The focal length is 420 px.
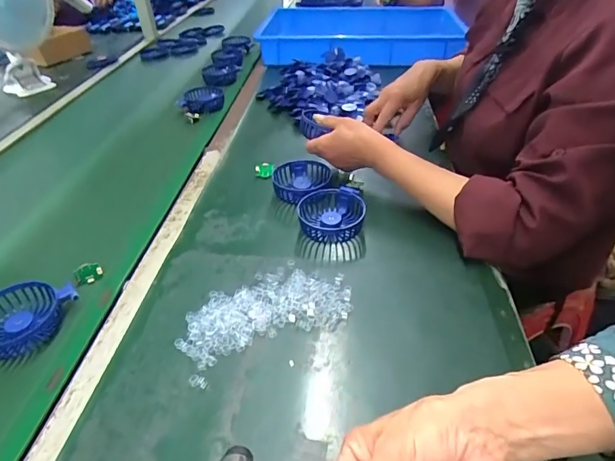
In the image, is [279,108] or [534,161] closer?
[534,161]

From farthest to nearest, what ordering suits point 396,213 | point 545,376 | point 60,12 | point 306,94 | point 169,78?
1. point 60,12
2. point 169,78
3. point 306,94
4. point 396,213
5. point 545,376

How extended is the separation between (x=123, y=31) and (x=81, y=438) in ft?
4.77

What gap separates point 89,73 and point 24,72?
0.14 m

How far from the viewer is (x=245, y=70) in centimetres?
108.2

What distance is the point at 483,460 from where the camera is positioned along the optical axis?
263 mm

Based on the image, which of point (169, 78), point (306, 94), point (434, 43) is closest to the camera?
point (306, 94)

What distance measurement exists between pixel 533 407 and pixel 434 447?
0.08 metres

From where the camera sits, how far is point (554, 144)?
18.11 inches

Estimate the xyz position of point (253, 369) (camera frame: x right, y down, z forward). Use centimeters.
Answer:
(-5.2, 13.4, 40.5)

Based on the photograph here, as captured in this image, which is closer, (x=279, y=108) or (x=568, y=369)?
(x=568, y=369)

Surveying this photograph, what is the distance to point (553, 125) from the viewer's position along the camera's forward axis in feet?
1.52

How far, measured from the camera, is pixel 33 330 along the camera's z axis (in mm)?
444

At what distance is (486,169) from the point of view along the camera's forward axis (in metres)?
0.59

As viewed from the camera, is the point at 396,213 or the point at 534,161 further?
the point at 396,213

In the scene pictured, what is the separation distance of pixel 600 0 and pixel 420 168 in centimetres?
25.5

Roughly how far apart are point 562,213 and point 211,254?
40.5 cm

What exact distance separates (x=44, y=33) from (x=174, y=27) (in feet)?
1.93

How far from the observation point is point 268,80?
1.02 metres

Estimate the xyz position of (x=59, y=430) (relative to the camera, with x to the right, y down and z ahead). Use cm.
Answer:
(-21.6, 17.3, 36.4)

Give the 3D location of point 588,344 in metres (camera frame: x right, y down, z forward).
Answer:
(0.215, 0.087, 0.320)

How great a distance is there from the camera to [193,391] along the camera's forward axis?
1.262ft

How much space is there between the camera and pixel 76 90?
3.549ft
